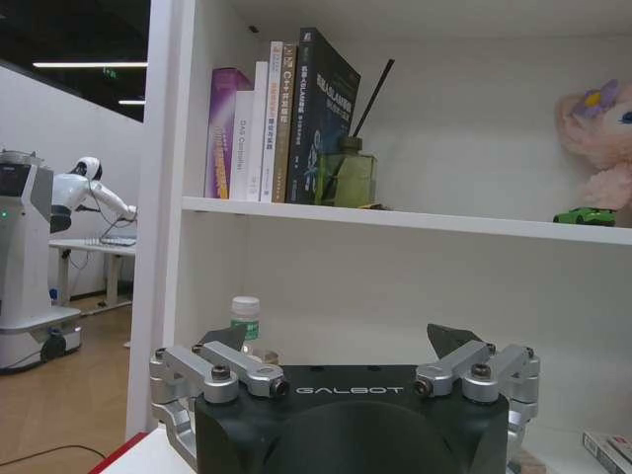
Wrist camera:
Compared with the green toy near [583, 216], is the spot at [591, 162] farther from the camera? Yes
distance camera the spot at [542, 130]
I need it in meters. 0.658 m
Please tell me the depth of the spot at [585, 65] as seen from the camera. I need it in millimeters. 642 mm
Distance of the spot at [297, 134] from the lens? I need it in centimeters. 56.4 cm
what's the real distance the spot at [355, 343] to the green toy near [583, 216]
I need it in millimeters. 434 mm
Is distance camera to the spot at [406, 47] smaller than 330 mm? No
